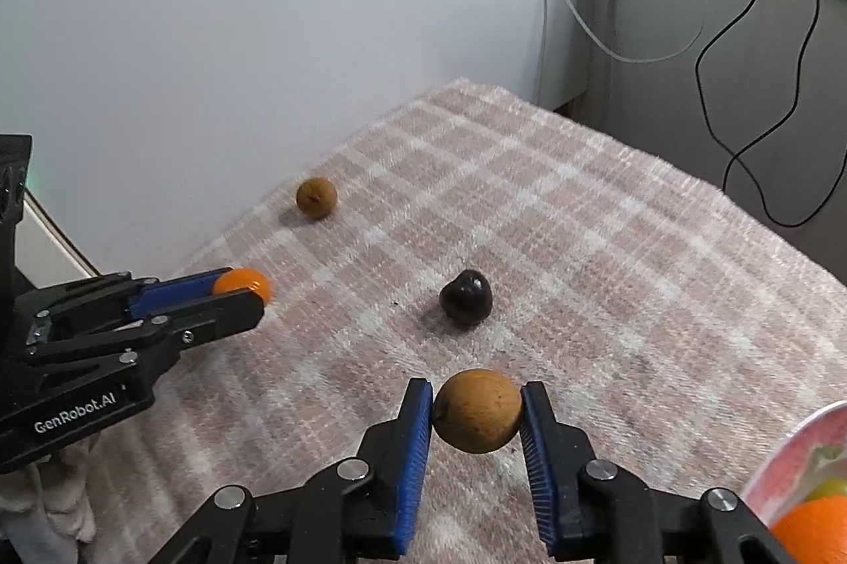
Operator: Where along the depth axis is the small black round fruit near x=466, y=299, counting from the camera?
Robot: around 185 mm
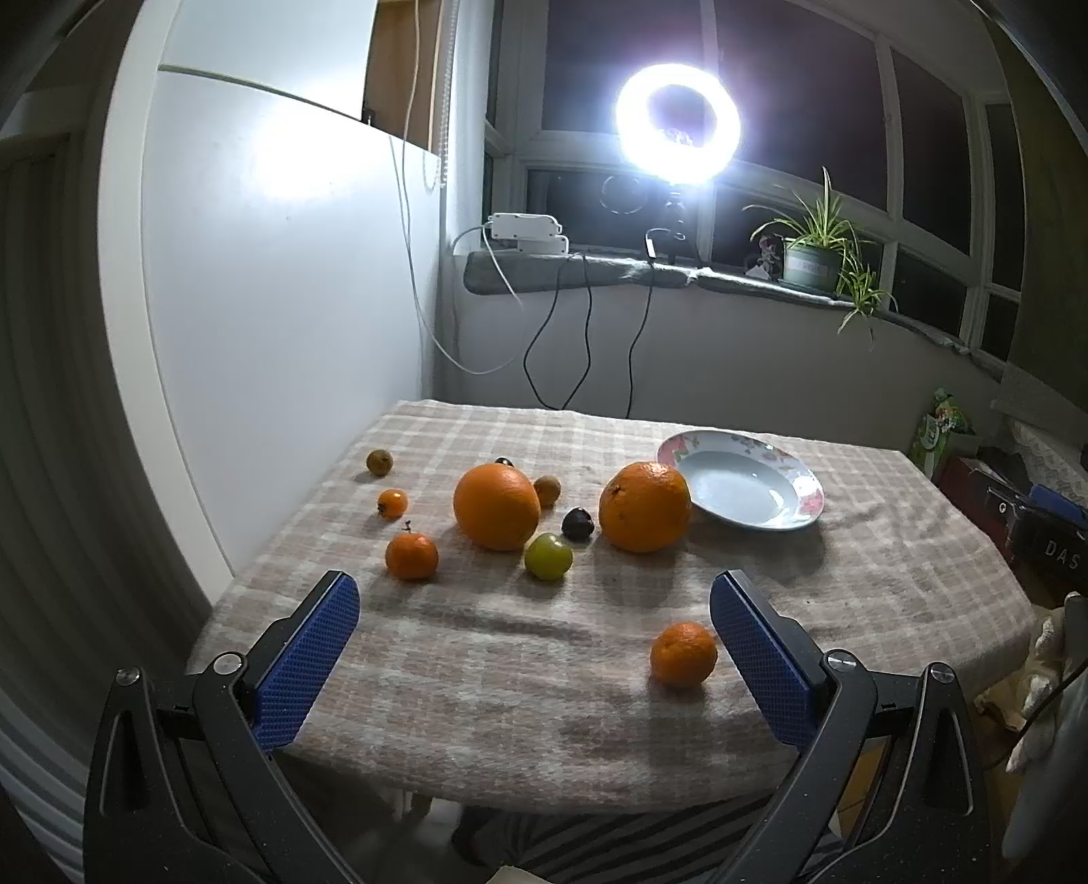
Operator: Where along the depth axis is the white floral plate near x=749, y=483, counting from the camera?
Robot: around 401 mm
